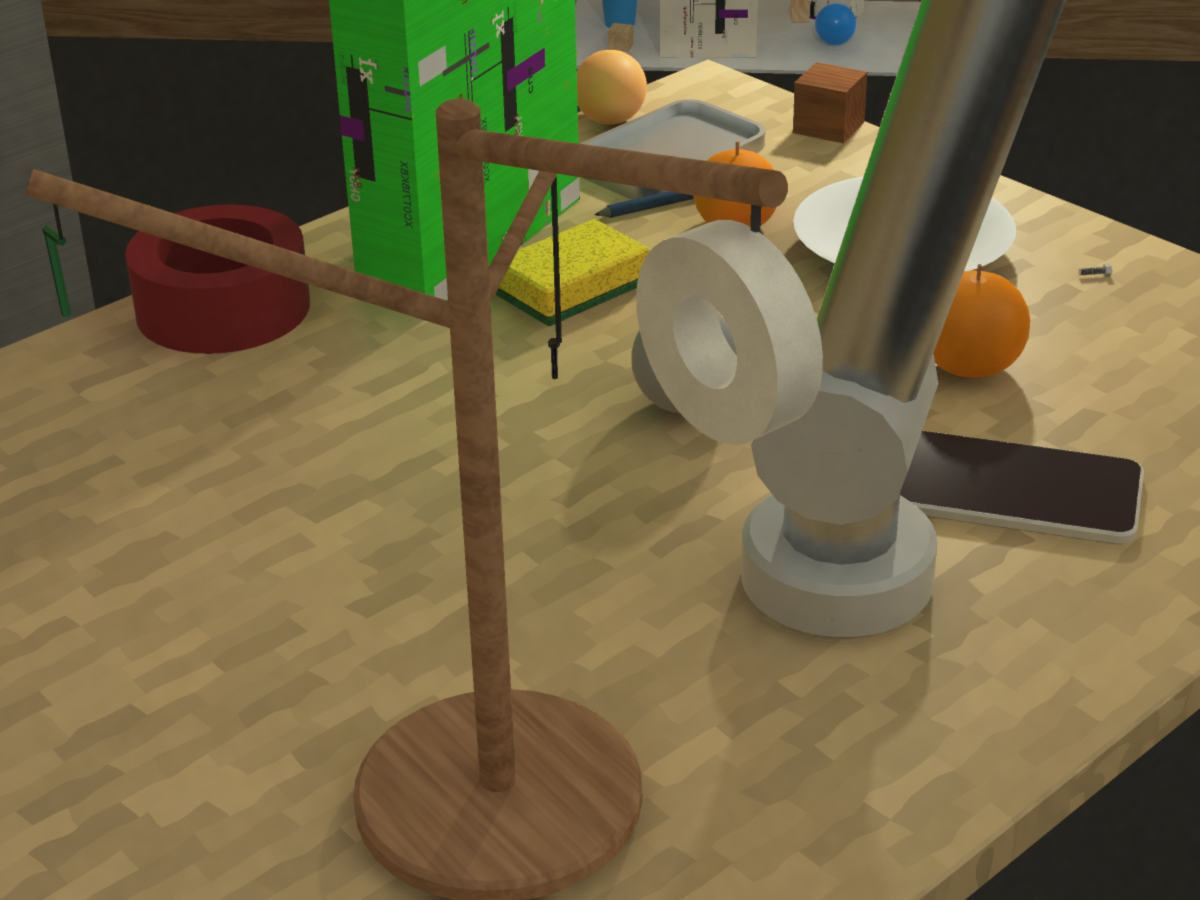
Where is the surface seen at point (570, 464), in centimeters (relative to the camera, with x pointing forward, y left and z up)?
(121.4, 1.7, -0.9)

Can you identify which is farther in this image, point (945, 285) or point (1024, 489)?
point (1024, 489)

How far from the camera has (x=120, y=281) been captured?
3.276 m

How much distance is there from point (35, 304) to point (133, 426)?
1637mm

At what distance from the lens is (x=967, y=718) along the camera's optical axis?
1023mm

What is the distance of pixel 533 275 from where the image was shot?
1347 mm

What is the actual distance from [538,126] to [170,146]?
240.4 centimetres

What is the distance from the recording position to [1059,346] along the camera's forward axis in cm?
131.5

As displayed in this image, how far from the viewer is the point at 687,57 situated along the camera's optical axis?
330.2 cm

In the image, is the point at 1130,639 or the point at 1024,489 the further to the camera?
the point at 1024,489

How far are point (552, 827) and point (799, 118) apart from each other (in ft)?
2.552

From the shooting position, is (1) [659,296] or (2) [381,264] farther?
(2) [381,264]

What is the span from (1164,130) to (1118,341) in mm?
2497

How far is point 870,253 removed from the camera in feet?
3.183

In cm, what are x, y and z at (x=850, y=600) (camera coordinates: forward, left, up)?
(105.7, -12.8, -7.7)

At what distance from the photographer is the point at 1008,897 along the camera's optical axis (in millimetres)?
2152

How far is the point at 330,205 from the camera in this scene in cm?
348.2

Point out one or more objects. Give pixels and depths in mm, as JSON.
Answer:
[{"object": "cube", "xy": [829, 102], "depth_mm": 1553}]
